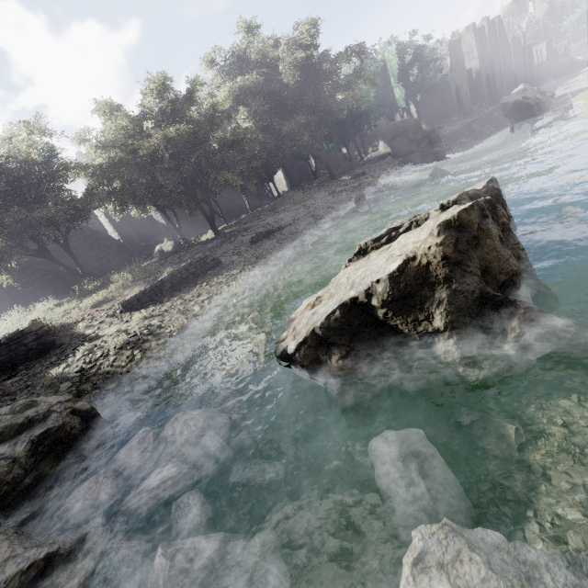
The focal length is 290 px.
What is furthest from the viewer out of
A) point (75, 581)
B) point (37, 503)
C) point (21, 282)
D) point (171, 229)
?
point (171, 229)

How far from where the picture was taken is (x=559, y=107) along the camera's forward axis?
19.6m

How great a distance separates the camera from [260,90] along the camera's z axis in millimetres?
21297

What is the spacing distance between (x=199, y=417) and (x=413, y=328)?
337 centimetres

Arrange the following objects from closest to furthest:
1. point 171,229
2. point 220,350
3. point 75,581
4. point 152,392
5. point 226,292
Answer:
point 75,581, point 152,392, point 220,350, point 226,292, point 171,229

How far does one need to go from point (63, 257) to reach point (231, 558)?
26138 mm

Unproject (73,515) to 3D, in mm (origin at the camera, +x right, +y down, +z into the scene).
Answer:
(-2792, 2815, 3730)

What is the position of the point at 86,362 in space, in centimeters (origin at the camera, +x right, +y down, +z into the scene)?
(-508, 168, 721)

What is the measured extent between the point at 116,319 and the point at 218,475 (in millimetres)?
7241

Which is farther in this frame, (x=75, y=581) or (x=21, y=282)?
(x=21, y=282)

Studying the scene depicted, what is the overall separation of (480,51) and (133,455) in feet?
237

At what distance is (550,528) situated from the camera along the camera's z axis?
2686 mm

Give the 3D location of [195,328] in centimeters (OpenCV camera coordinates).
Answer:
(-267, 93, 793)

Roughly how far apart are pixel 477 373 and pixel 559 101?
27.1 meters

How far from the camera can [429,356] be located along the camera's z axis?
388 centimetres

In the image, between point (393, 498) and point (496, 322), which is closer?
point (393, 498)

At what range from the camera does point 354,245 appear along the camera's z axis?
1084cm

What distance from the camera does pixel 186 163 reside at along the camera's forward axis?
47.7 ft

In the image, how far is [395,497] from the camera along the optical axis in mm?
2961

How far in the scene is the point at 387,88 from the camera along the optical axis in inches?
1425

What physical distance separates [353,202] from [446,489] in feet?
49.3

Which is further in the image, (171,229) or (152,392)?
(171,229)

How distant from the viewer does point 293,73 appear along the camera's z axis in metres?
20.5
